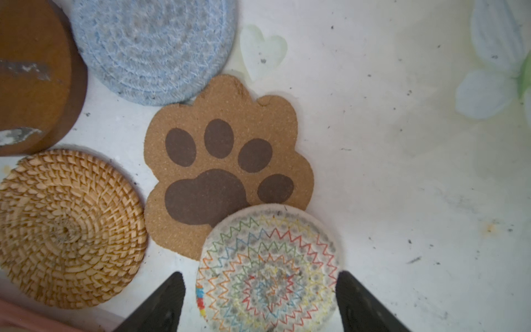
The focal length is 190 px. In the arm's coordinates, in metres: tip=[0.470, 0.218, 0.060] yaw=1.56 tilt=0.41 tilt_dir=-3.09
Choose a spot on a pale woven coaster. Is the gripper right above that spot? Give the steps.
Pale woven coaster: pixel (268, 272)
Where the gripper would land: (259, 253)
Gap right in the image ≈ 0.006 m
Gap up in the image ≈ -0.013 m
Image right, in the arm's axes = (cos(yaw), sin(yaw)) = (cos(1.56), sin(1.56)) = (0.011, 1.000)
Image up, in the arm's axes = (-sin(yaw), cos(yaw)) = (-1.000, 0.011)
Move = gap right × image right + gap up × image up = 0.006 × (0.011, 1.000) + (-0.013) × (-1.000, 0.011) = (0.013, 0.006) m
Goal = tip + move = (0.470, 0.218) + (0.013, 0.006) = (0.483, 0.224) m
Length of the move = √(0.013² + 0.006²) = 0.014 m
Lined up (within 0.02 m)? 0.014 < 0.02, so yes
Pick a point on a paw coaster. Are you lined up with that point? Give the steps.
Paw coaster: pixel (224, 160)
Where the gripper would land: (259, 253)
Gap right in the image ≈ -0.025 m
Gap up in the image ≈ 0.059 m
Image right, in the arm's axes = (cos(yaw), sin(yaw)) = (cos(1.56), sin(1.56)) = (0.011, 1.000)
Image up, in the arm's axes = (-sin(yaw), cos(yaw)) = (-1.000, 0.011)
Move = gap right × image right + gap up × image up = -0.025 × (0.011, 1.000) + 0.059 × (-1.000, 0.011) = (-0.059, -0.024) m
Goal = tip + move = (0.470, 0.218) + (-0.059, -0.024) = (0.411, 0.194) m
Length of the move = √((-0.059)² + (-0.024)²) = 0.064 m
Lined up (within 0.02 m)? 0.064 ≥ 0.02, so no
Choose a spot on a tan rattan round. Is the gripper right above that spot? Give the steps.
Tan rattan round: pixel (72, 231)
Where the gripper would land: (259, 253)
Gap right in the image ≈ -0.131 m
Gap up in the image ≈ 0.014 m
Image right, in the arm's axes = (cos(yaw), sin(yaw)) = (cos(1.56), sin(1.56)) = (0.011, 1.000)
Image up, in the arm's axes = (-sin(yaw), cos(yaw)) = (-1.000, 0.011)
Move = gap right × image right + gap up × image up = -0.131 × (0.011, 1.000) + 0.014 × (-1.000, 0.011) = (-0.015, -0.131) m
Goal = tip + move = (0.470, 0.218) + (-0.015, -0.131) = (0.455, 0.087) m
Length of the move = √((-0.015)² + (-0.131)²) = 0.132 m
Lined up (within 0.02 m)? 0.132 ≥ 0.02, so no
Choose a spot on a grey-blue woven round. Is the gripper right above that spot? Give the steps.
Grey-blue woven round: pixel (155, 47)
Where the gripper would land: (259, 253)
Gap right in the image ≈ -0.067 m
Gap up in the image ≈ 0.127 m
Image right, in the arm's axes = (cos(yaw), sin(yaw)) = (cos(1.56), sin(1.56)) = (0.011, 1.000)
Image up, in the arm's axes = (-sin(yaw), cos(yaw)) = (-1.000, 0.011)
Move = gap right × image right + gap up × image up = -0.067 × (0.011, 1.000) + 0.127 × (-1.000, 0.011) = (-0.128, -0.066) m
Goal = tip + move = (0.470, 0.218) + (-0.128, -0.066) = (0.342, 0.152) m
Length of the move = √((-0.128)² + (-0.066)²) = 0.144 m
Lined up (within 0.02 m)? 0.144 ≥ 0.02, so no
